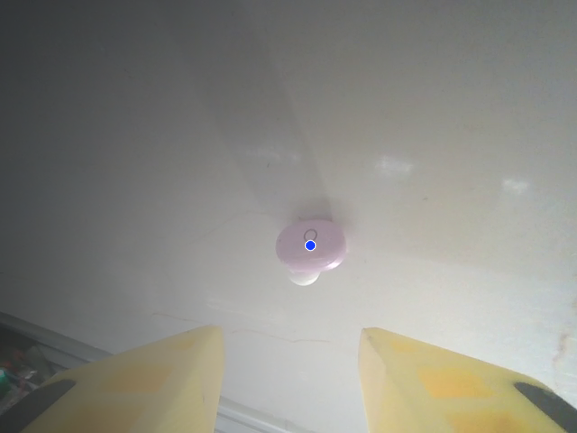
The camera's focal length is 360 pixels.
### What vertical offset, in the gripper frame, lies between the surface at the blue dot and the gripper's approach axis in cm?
Roughly 1.8 cm up.

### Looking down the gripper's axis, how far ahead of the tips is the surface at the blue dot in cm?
Around 2.0 cm forward.

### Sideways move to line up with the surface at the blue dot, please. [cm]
Estimate: 0.5 cm right.

